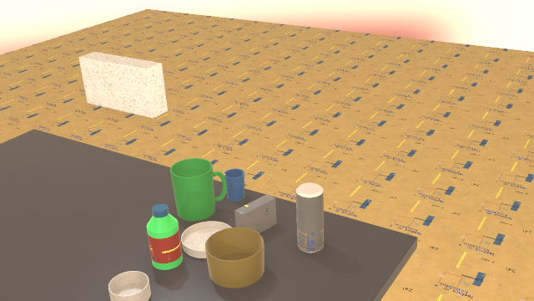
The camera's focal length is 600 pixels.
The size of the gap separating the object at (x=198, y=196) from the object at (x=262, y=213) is 10.0 cm.
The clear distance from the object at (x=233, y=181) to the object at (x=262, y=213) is 10.4 cm.
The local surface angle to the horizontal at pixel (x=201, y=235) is 0°.
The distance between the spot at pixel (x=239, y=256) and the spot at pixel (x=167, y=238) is 14.8 cm.
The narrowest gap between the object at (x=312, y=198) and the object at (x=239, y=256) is 8.1 cm.
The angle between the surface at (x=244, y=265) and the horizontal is 88°.
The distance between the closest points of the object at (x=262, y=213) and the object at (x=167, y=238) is 12.4 cm.
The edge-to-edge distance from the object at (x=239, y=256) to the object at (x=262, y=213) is 4.2 cm.
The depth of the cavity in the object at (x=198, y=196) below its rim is 10.5 cm.
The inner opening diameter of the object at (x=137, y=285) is 7.0 cm.
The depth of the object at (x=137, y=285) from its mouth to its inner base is 2.7 cm.
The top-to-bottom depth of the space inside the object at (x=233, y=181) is 5.9 cm.
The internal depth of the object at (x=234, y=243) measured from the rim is 5.7 cm.
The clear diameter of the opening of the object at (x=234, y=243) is 10.7 cm.
